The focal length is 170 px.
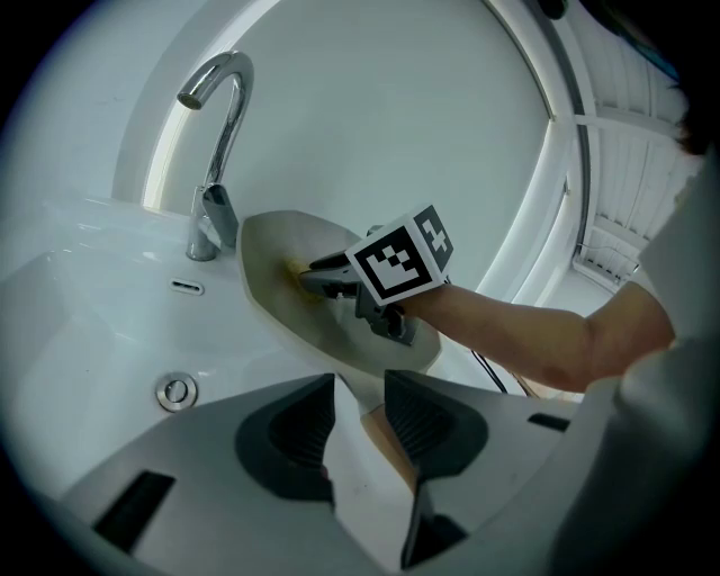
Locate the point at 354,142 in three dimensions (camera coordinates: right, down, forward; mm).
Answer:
(-12, -390, 371)

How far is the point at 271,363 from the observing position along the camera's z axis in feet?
0.816

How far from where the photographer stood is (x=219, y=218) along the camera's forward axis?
15.1cm

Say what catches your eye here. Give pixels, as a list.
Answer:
- pan [275,287]

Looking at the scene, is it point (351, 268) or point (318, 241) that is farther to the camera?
point (318, 241)

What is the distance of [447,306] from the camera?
17.2 cm

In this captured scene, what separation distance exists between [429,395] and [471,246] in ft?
2.995

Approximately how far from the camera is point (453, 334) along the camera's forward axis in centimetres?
17.5

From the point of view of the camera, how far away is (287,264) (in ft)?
0.819

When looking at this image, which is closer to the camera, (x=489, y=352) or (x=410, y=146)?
(x=489, y=352)

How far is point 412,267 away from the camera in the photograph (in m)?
0.133

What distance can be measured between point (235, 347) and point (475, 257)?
103.6 cm

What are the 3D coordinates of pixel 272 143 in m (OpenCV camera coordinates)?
(-0.207, -0.347, 0.307)

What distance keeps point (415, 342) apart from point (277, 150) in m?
0.504

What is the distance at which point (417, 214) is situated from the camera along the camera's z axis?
12.6cm

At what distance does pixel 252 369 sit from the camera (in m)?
0.229

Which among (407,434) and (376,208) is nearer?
(407,434)

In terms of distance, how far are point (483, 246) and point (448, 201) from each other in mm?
418
